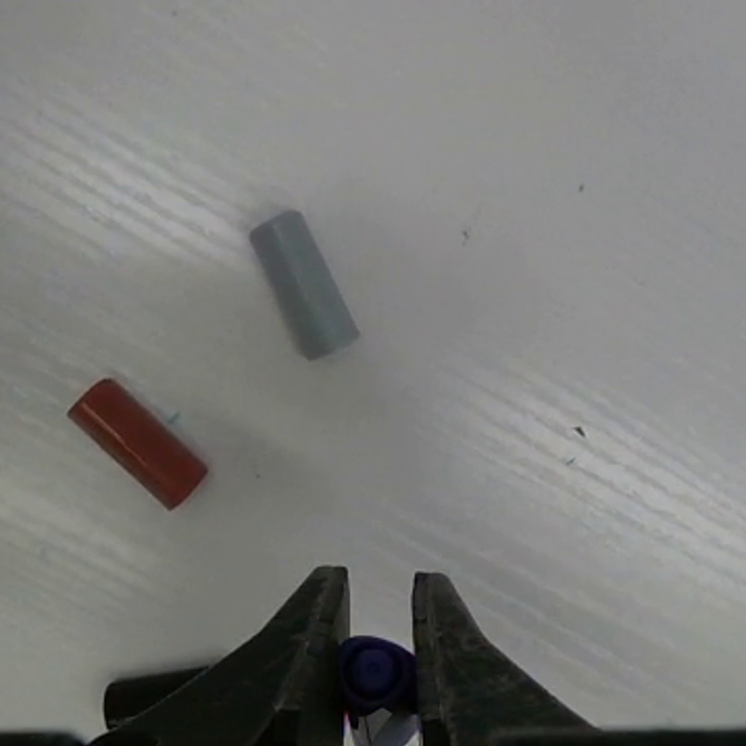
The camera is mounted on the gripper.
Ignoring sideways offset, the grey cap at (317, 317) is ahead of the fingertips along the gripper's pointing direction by 0.06 meters.
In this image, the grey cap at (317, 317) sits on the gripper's left.
